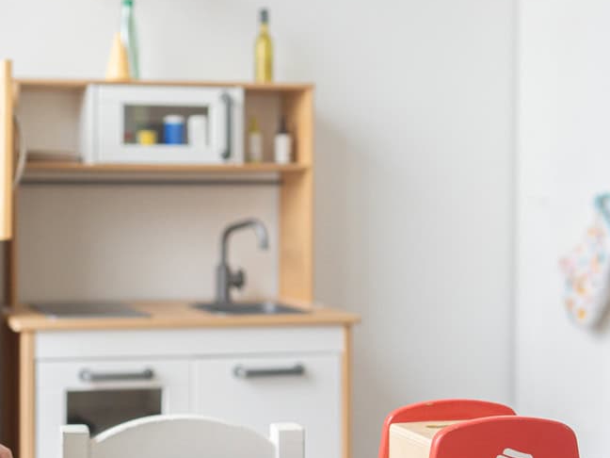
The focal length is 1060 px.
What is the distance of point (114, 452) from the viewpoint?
1368mm

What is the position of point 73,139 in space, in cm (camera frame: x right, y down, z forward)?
(-66, -25, 297)

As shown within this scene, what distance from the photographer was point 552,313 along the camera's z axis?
3240 millimetres

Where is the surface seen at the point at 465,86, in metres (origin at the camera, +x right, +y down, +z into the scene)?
(0.49, -0.44, 3.39)

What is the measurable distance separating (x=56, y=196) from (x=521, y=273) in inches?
57.3

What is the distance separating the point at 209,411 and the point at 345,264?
85 centimetres

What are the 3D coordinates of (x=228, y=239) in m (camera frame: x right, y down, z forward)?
(-0.23, 0.03, 3.12)

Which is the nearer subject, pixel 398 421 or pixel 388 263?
pixel 398 421

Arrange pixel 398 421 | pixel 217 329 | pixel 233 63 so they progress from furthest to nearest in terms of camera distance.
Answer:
pixel 233 63
pixel 217 329
pixel 398 421

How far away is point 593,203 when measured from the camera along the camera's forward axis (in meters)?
3.03

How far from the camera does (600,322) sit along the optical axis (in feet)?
9.93

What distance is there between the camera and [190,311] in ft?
9.11

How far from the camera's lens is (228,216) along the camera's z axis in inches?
123

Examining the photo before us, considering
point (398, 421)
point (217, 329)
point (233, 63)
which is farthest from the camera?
point (233, 63)

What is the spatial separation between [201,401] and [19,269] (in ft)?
2.39

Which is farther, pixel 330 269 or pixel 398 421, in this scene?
pixel 330 269

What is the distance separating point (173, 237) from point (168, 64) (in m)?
0.50

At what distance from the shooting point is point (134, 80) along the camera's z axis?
110 inches

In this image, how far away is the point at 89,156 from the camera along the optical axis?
2.73 metres

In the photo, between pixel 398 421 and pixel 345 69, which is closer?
pixel 398 421

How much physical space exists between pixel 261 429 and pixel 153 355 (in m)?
0.31

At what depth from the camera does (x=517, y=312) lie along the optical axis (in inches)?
135

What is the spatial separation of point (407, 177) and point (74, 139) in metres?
1.03
